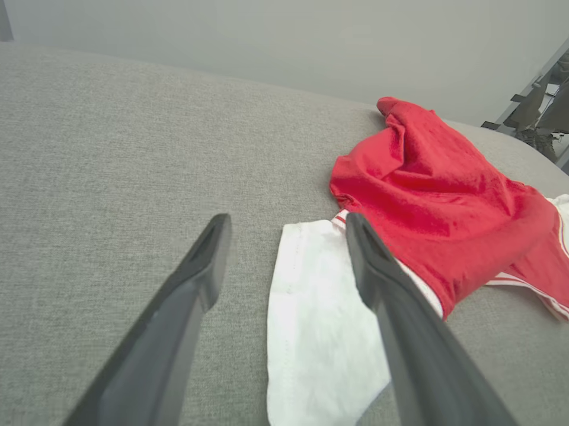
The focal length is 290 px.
Need to know the nearer one: the point at <378, 303> or the point at <422, 63>.
the point at <378, 303>

Depth-wise, which is further back, the point at <383, 179> or the point at <499, 161>?
the point at <499, 161>

From where this photo was taken, how far away is the point at <0, 391> (cm)? A rough figure will do.
12 centimeters

